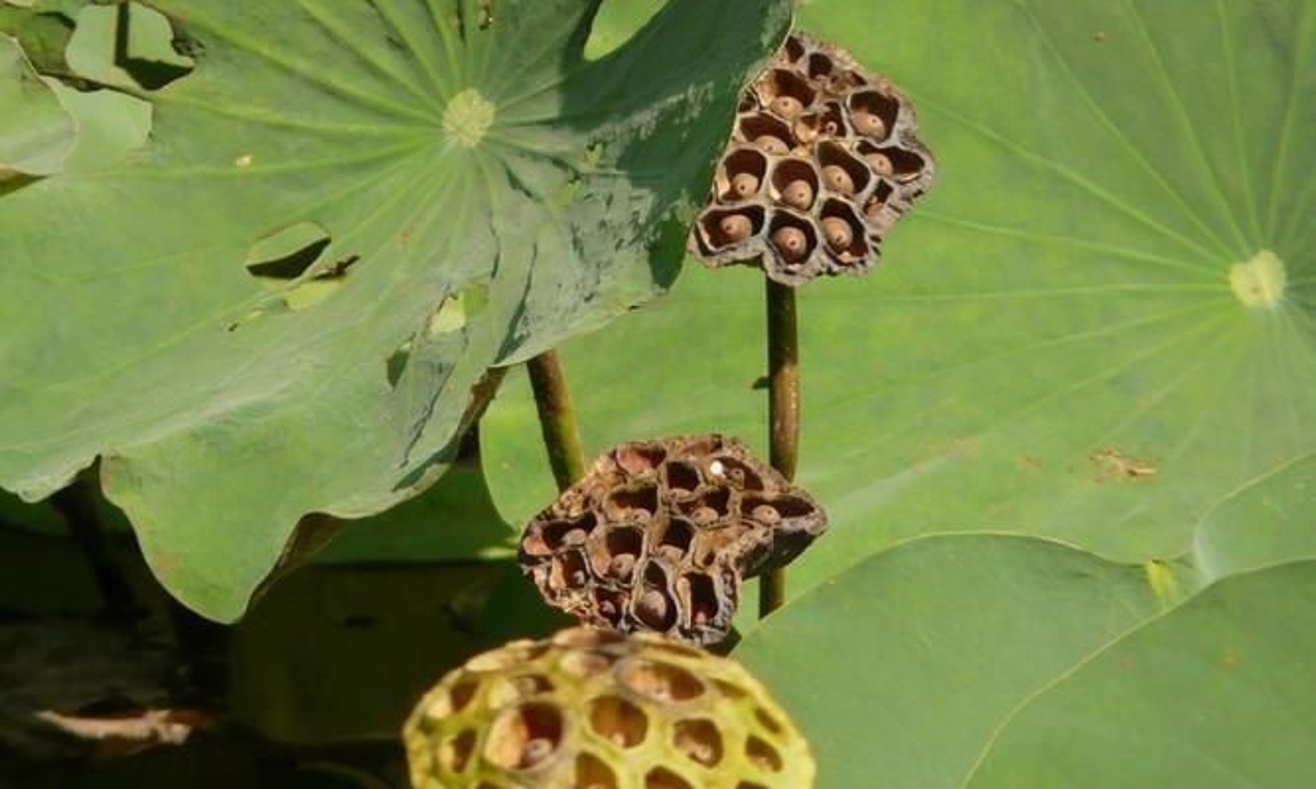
Q1. Please tell me how long the seed cavity hole seen at (659, 681) is. (in meters)
A1. 0.021 m

Q2. How wide is the seed pod stem seen at (782, 411), so I know how far to open the claw (meters)?
A2. 0.009 m

Q3. Looking at this photo, is the seed cavity hole seen at (659, 681) or the seed pod stem seen at (782, 411) farther from where the picture was taken?
A3. the seed pod stem

Q4. In the real world, how long is the lotus seed pod seen at (667, 535) (meters)?
A4. 0.088 m

